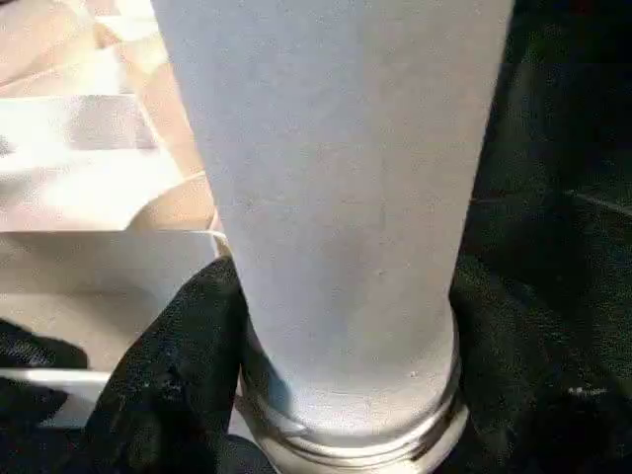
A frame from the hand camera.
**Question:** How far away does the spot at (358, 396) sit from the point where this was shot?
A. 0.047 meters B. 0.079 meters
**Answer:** B

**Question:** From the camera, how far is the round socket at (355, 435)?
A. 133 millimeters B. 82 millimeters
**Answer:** B

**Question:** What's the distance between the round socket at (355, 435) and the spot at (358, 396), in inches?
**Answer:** 0.4 inches.

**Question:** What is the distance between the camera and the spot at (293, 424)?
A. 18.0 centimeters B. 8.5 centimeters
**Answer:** B

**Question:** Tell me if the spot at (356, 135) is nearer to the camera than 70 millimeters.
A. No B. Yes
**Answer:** B

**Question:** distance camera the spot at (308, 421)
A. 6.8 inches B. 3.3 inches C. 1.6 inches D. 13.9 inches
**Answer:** B

